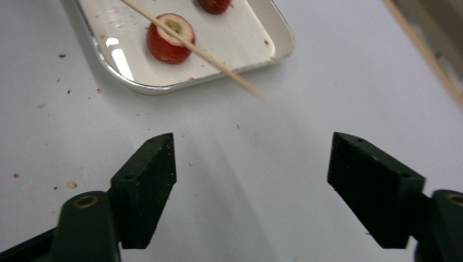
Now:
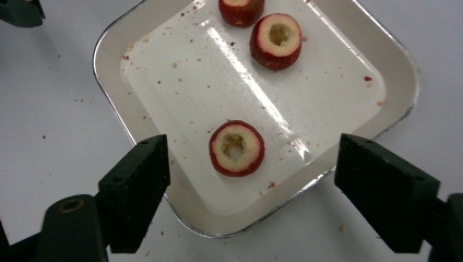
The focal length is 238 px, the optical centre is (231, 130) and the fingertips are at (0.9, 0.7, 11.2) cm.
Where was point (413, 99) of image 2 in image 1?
[290, 49]
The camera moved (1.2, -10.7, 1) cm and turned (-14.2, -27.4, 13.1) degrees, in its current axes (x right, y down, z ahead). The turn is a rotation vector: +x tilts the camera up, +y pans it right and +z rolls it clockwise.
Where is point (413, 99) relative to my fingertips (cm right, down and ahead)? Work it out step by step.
Same point in image 1: (290, 49)
Lens distortion: small
Corrected for the turn = (290, 49) rotated by (14.2, 27.4, -13.1) degrees = (422, -97)
Parallax in y = -97 - 99 = -196 px
Pixels from centre = -97 - 130 = -227 px
Depth = (focal length * move down - pixels from centre * move ahead) / parallax = (238 * (-10.7) - (-227) * 1) / (-196) = (-2546.6 - (-227)) / (-196) = -2319.6 / (-196) = 11.8 cm
Right of the camera = (x - centre x) * depth / focal length = (413 - 231) * 11.8 / 238 = 9.0 cm
Down from the camera = (y - centre y) * depth / focal length = (99 - 130) * 11.8 / 238 = -1.5 cm
From the fingertips = (right, down, depth) - fingertips = (9.0, -1.5, 11.8) - (0.9, 0.7, 11.2) = (8.1, -2.2, 0.6) cm
Between the fingers? no
